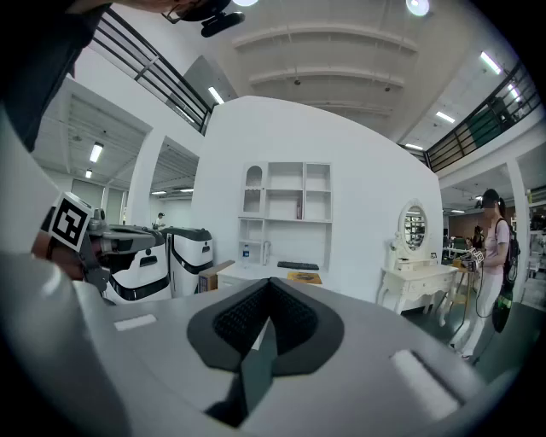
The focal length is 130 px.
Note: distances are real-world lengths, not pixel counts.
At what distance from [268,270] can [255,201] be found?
28.25 inches

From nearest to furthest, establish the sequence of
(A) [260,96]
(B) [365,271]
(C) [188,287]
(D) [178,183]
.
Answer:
(C) [188,287], (B) [365,271], (A) [260,96], (D) [178,183]

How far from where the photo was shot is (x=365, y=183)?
4.482 ft

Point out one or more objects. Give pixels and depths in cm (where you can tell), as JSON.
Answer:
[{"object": "dark keyboard", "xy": [297, 266], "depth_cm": 131.4}, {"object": "mirror", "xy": [415, 229]}, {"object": "standing person", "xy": [492, 255]}]

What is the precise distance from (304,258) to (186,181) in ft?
12.696

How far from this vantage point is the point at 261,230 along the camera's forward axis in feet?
5.335

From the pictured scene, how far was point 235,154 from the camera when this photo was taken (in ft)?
6.006

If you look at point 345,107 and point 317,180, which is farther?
point 345,107

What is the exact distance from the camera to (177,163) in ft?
8.014

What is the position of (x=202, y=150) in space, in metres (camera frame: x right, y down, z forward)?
(-1.292, -1.218, 2.044)

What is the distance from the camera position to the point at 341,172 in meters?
1.441

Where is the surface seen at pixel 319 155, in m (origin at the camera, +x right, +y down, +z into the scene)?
(0.602, -0.791, 1.523)

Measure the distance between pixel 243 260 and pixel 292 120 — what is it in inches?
79.50

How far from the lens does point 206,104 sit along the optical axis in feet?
6.724

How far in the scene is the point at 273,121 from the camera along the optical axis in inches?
68.29

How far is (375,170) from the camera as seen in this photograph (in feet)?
4.422

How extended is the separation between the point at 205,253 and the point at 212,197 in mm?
869

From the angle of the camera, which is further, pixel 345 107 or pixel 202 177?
pixel 345 107
